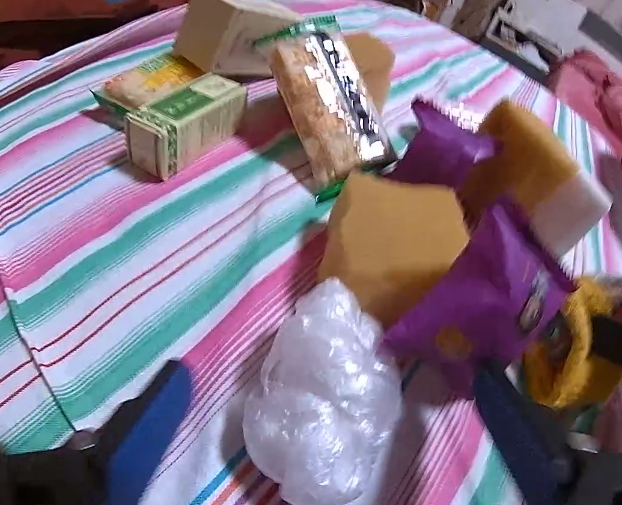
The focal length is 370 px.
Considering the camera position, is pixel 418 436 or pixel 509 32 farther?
pixel 509 32

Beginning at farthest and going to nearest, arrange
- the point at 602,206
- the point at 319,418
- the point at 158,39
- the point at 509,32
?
the point at 509,32 → the point at 158,39 → the point at 602,206 → the point at 319,418

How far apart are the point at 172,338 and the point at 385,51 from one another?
0.236 meters

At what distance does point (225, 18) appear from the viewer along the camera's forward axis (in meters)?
0.199

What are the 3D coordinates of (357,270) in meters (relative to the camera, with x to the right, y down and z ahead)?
(0.016, 0.006, 0.128)

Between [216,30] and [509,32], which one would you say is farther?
[509,32]

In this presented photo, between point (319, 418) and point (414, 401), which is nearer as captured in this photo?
point (319, 418)

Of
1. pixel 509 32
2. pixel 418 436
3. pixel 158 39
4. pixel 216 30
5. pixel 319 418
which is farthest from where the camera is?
pixel 509 32

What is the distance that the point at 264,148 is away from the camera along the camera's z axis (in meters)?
0.214

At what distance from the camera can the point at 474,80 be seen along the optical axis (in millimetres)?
414

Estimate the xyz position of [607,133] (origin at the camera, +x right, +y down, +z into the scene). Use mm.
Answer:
(862, -357, 780)

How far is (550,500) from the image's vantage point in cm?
5.3

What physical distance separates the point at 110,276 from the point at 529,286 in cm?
15.5

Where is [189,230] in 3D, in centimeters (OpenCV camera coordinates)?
(-5.5, -1.0, 16.2)

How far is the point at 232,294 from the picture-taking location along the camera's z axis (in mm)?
145

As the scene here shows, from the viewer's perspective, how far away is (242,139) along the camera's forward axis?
215 mm

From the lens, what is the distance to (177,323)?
131 millimetres

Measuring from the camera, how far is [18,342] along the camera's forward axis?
4.13 inches

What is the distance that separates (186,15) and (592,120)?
3.702 feet

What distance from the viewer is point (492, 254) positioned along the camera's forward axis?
0.103 metres

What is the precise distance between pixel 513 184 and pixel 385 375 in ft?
0.455

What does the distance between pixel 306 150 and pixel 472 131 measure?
95 millimetres

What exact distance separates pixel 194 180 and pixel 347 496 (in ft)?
0.523
